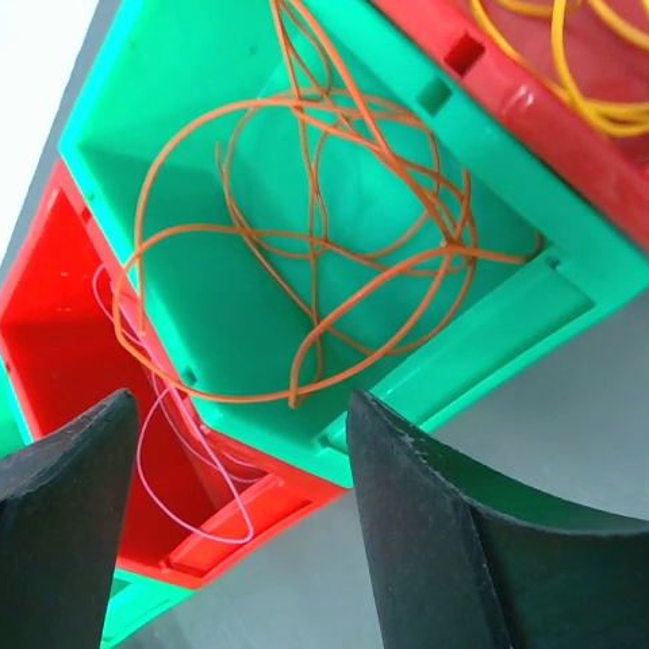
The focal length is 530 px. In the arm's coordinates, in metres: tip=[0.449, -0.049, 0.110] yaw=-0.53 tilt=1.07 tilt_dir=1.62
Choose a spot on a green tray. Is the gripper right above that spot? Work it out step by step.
Green tray: pixel (179, 60)
Where the gripper would land: (399, 371)
Gap right in the image ≈ -0.068 m
Gap up in the image ≈ 0.124 m
Image right, in the arm's axes = (cos(yaw), sin(yaw)) = (cos(-0.53), sin(-0.53)) = (0.863, -0.506)
Image up, in the arm's axes = (-sin(yaw), cos(yaw)) = (0.506, 0.863)
Move = gap right × image right + gap up × image up = -0.068 × (0.863, -0.506) + 0.124 × (0.506, 0.863) = (0.004, 0.141) m
New position = tip + move = (0.449, -0.049) + (0.004, 0.141) = (0.453, 0.092) m
Distance to move = √(0.004² + 0.141²) = 0.141 m
Lined up (within 0.02 m)? 0.141 ≥ 0.02, so no
